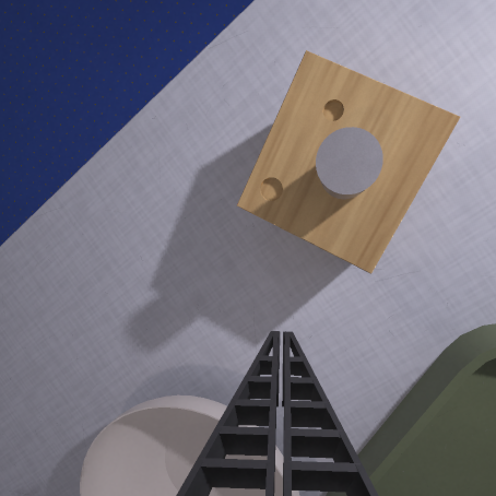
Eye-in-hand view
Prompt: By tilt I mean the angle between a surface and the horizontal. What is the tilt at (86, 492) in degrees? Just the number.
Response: 84

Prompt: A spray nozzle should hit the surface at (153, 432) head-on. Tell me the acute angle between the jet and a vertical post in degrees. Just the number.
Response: 25

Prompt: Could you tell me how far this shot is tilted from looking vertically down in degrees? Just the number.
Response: 17

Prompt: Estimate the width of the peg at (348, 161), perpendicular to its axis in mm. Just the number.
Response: 29

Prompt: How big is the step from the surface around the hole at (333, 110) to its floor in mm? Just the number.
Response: 4

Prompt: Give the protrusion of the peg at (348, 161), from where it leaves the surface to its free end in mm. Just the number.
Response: 46

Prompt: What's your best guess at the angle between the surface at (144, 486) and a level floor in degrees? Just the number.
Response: 29

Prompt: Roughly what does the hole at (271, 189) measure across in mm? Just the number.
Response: 14

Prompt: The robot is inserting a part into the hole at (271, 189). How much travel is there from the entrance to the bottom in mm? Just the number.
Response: 4

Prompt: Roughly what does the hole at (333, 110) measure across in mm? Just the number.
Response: 12

